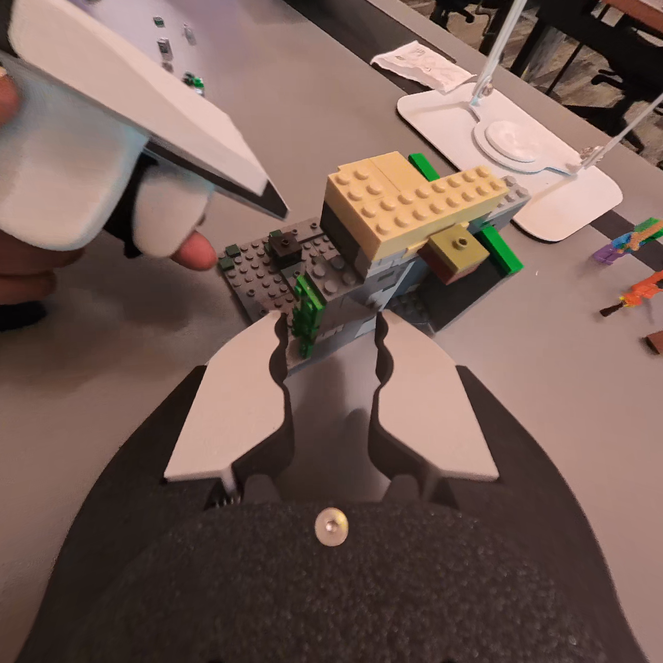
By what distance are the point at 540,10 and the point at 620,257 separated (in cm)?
150.6

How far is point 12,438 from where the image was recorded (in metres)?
0.128

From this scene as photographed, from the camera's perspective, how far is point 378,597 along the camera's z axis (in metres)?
0.042

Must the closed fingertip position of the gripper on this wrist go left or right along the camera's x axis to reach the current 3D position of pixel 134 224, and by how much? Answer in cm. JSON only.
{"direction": "left", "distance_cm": 8.7}

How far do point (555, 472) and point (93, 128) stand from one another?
5.43 inches

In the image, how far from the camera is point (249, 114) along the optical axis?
0.259 metres

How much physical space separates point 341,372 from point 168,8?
460mm

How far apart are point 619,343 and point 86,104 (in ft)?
1.054

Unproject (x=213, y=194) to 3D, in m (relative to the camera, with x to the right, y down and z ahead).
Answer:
(-0.089, -0.103, 0.210)

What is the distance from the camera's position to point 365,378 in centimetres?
16.8

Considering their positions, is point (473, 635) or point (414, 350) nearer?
point (473, 635)

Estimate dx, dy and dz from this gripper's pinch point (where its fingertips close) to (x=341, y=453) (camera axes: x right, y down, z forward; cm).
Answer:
(0.5, 7.3, 0.4)

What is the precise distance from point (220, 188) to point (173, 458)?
10.7 cm

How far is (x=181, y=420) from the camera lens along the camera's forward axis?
74mm

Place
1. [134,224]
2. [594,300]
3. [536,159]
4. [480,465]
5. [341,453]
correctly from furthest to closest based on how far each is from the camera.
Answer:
[536,159]
[594,300]
[341,453]
[134,224]
[480,465]

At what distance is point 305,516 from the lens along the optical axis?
51 millimetres

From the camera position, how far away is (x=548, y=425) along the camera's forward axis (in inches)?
6.85

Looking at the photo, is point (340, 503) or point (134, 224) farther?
point (134, 224)

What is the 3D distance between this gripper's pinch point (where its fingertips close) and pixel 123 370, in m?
0.115

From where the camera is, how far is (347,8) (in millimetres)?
394

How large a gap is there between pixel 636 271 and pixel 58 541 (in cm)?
43.6

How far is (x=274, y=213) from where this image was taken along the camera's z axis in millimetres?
121

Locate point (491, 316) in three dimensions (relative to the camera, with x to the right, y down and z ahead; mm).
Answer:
(117, -11, 203)

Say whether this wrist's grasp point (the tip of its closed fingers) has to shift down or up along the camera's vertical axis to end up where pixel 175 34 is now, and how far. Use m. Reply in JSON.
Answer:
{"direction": "up", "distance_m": 0.307}

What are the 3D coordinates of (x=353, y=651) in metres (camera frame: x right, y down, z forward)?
(0.003, 0.043, 0.037)

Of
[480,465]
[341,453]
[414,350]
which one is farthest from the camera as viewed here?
[341,453]

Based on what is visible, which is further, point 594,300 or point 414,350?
point 594,300
